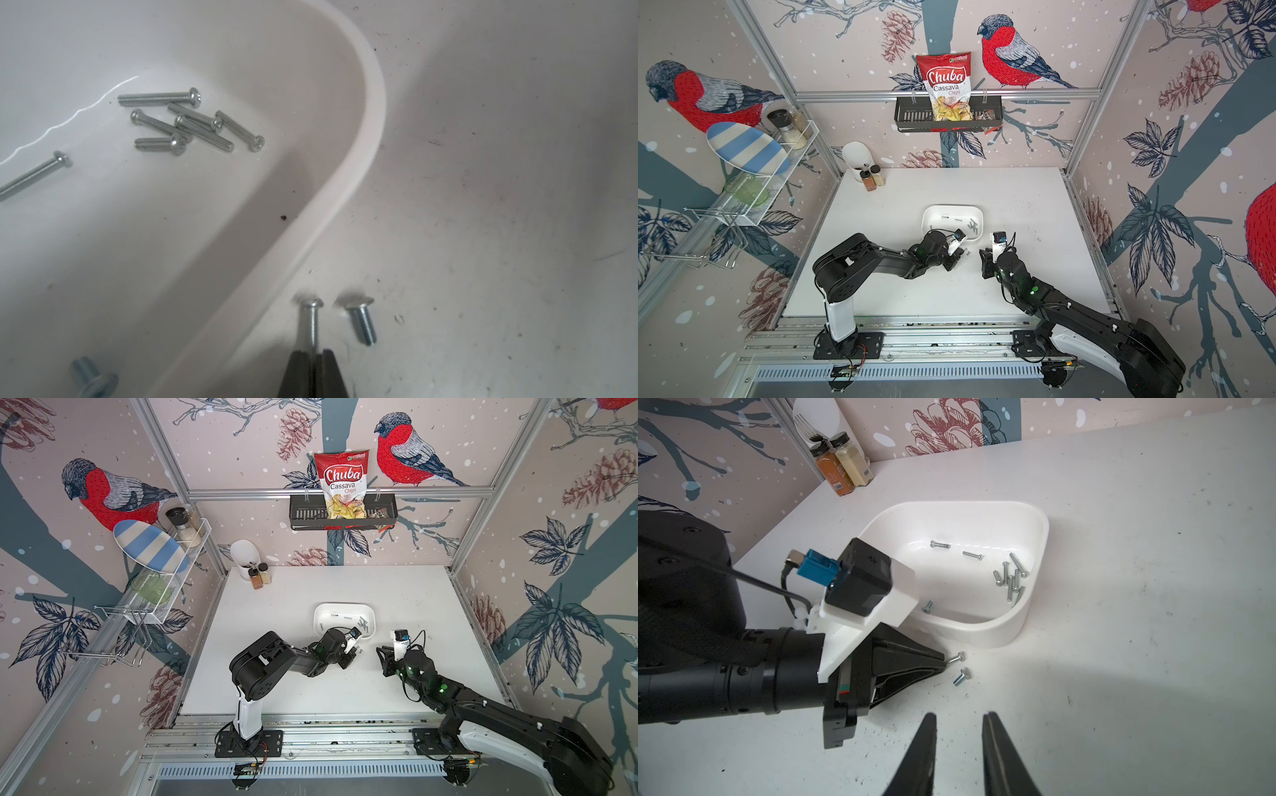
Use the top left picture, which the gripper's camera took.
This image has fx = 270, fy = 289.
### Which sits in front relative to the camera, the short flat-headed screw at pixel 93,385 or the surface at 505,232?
the short flat-headed screw at pixel 93,385

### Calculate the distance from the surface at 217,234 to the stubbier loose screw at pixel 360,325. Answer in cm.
6.9 centimetres

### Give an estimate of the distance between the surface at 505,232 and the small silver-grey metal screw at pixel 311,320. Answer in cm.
9.6 centimetres

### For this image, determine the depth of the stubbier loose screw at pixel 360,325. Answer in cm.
10.3 centimetres

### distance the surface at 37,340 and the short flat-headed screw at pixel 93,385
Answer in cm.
2.8 centimetres

